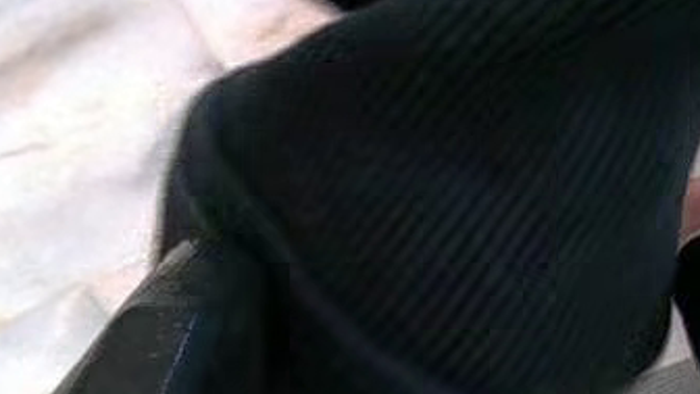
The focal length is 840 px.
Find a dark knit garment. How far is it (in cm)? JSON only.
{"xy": [457, 167], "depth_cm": 8.1}
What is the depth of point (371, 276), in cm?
8.6
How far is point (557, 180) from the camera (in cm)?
8.1
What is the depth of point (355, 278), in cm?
8.6
